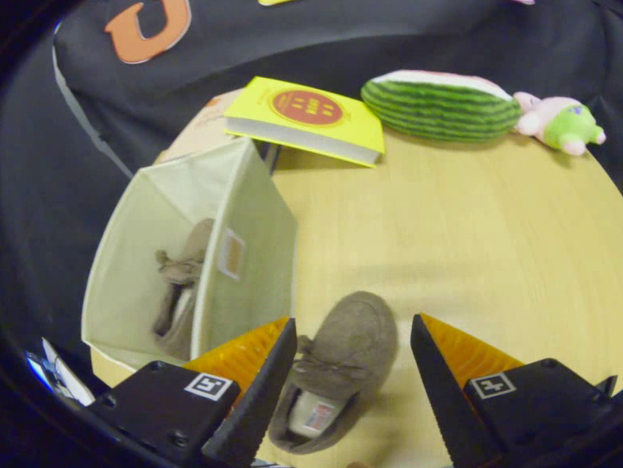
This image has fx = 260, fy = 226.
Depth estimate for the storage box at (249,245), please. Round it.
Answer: It's roughly 9 inches from the lens.
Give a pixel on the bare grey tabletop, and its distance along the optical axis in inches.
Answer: This image doesn't seem to have a bare grey tabletop in it.
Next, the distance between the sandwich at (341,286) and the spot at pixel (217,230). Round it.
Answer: I can't spot any sandwich.
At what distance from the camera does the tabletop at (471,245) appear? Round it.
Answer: Its depth is about 11 inches.
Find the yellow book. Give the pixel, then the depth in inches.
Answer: (309,118), 15 inches
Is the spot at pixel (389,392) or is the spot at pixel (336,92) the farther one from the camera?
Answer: Farther: the spot at pixel (336,92)
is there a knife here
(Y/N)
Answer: N
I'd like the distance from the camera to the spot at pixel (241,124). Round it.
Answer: Close to 14 inches.
